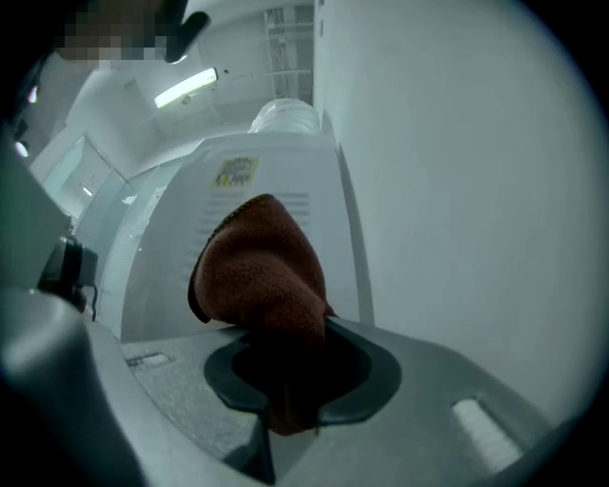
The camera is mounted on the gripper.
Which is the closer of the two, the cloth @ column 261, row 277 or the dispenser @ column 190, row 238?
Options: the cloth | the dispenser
the cloth
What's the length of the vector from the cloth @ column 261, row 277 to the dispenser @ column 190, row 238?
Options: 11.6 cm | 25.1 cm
11.6 cm
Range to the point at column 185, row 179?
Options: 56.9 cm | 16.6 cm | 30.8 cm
16.6 cm
